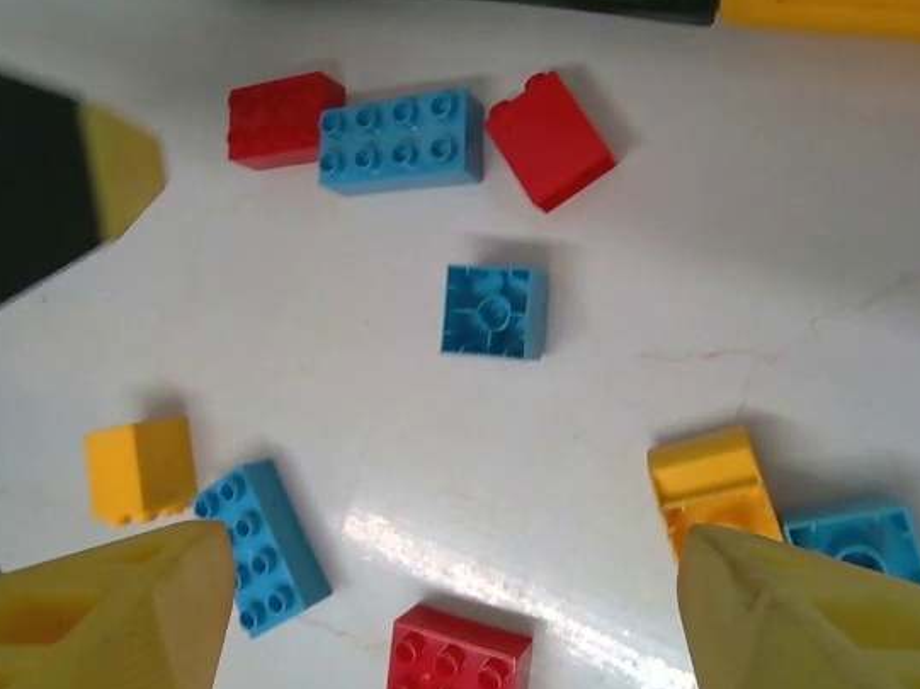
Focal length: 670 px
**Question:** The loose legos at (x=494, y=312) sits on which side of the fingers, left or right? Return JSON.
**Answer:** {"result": "right"}

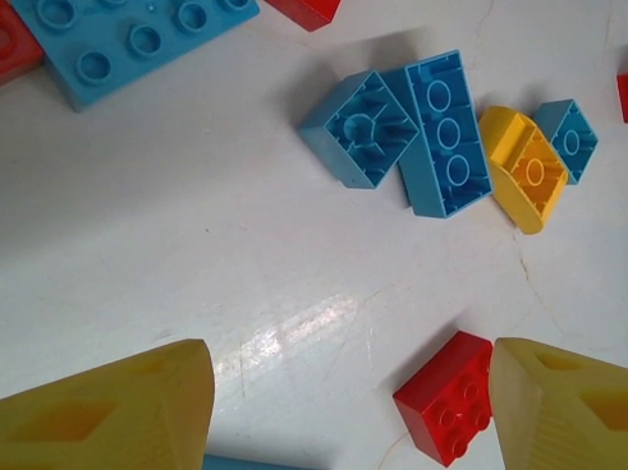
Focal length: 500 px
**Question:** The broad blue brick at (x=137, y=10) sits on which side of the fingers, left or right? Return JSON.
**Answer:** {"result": "left"}

